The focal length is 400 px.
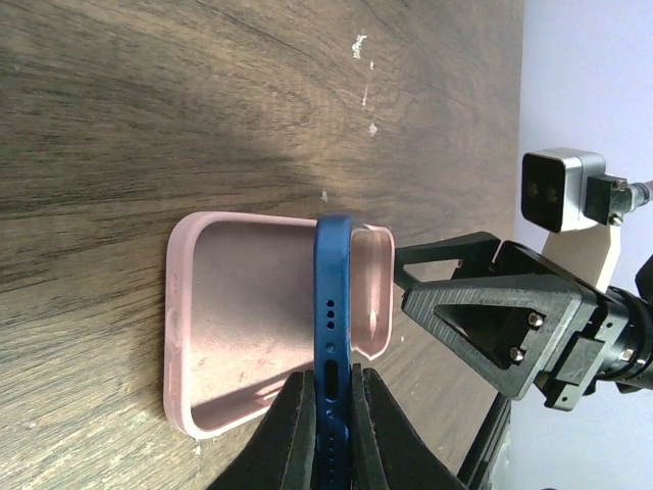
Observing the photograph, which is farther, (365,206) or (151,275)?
(365,206)

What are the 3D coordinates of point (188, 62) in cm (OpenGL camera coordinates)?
(-4.7, 6.1, -13.1)

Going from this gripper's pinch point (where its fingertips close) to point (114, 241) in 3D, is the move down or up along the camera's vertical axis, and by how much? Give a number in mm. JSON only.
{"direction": "up", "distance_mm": 37}

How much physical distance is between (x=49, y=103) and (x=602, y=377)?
0.296 metres

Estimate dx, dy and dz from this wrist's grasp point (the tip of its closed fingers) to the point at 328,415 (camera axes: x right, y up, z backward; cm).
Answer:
(-0.1, 0.0, 1.2)

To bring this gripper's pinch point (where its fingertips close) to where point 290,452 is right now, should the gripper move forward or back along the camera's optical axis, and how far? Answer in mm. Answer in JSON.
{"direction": "back", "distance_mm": 37}

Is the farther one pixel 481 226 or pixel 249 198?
pixel 481 226

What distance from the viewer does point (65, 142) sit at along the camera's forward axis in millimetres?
102

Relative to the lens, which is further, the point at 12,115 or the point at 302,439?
the point at 12,115

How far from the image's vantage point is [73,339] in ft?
0.352

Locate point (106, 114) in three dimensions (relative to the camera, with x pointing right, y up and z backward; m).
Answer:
(-0.063, 0.037, -0.110)

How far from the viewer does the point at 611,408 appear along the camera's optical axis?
66.2 cm

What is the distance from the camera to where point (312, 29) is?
0.601 ft

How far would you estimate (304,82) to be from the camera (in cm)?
18.2

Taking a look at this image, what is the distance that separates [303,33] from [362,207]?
0.315 ft

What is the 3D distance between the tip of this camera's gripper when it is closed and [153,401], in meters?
0.069

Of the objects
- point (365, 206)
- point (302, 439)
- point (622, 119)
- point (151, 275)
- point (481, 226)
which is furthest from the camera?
point (622, 119)

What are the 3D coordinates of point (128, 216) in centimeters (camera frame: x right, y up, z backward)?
(-6.0, 0.9, -11.8)

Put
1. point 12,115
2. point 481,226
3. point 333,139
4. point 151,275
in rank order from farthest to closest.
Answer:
point 481,226 > point 333,139 > point 151,275 > point 12,115

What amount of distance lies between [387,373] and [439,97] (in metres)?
0.221

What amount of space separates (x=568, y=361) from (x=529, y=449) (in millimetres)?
685

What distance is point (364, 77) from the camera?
225 millimetres

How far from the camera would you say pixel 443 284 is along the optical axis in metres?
0.203

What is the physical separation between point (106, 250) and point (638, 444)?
84.4 cm

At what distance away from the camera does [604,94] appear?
23.47 inches

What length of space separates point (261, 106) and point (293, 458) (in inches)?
5.39

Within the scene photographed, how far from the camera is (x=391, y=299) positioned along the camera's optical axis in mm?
237
